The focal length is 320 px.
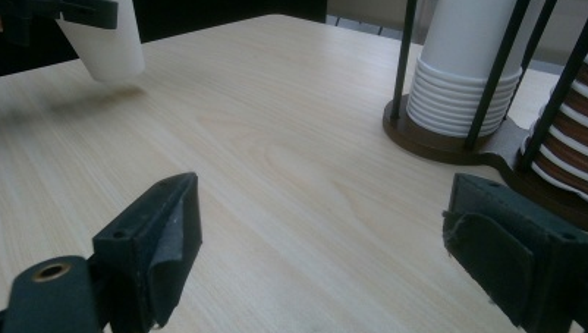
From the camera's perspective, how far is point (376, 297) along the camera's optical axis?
0.159 m

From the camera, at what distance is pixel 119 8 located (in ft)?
0.943

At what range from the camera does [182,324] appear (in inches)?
5.88

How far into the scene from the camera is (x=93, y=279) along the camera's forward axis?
0.061 metres

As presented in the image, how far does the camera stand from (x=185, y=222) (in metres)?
0.081

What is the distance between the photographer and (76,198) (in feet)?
0.716

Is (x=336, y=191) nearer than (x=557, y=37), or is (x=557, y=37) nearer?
(x=336, y=191)

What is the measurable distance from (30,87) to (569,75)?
50.2 centimetres

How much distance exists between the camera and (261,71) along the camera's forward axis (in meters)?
0.401

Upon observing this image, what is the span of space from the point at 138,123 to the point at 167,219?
257mm

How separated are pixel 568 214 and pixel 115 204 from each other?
28.6 cm

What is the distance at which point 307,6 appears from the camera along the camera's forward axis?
1192 mm

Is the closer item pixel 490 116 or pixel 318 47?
pixel 490 116

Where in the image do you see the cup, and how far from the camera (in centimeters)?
[107, 41], 29.8 centimeters

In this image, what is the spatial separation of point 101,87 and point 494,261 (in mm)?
415

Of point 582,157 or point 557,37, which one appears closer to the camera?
point 582,157

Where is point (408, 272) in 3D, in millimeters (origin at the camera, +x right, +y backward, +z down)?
(61, -169, 56)

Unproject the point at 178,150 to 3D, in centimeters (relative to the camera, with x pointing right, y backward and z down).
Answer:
(-9.6, -26.4, -1.3)
